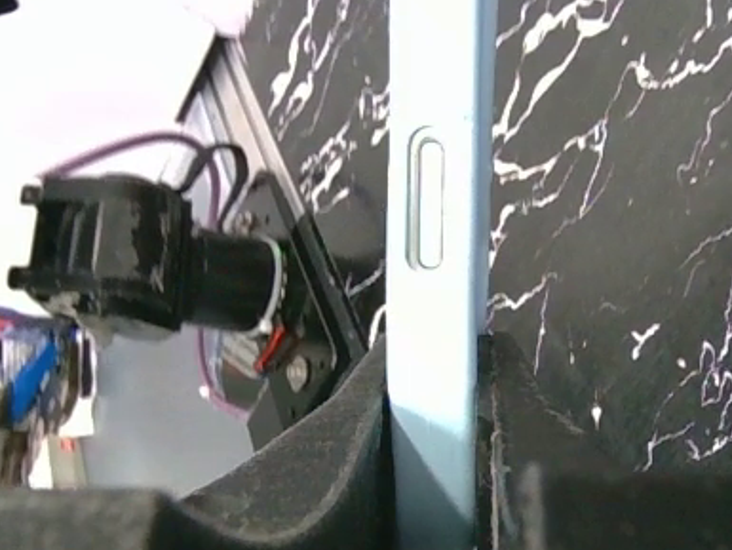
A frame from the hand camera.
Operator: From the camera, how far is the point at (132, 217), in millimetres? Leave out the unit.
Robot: 466
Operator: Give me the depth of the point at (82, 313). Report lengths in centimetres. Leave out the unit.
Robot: 46.3
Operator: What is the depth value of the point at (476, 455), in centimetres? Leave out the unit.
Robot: 11.1
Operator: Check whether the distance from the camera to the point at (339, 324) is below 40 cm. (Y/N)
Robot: N.
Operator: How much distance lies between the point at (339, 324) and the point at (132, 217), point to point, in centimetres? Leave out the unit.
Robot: 12.8
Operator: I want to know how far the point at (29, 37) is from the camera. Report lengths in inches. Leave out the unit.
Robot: 27.3
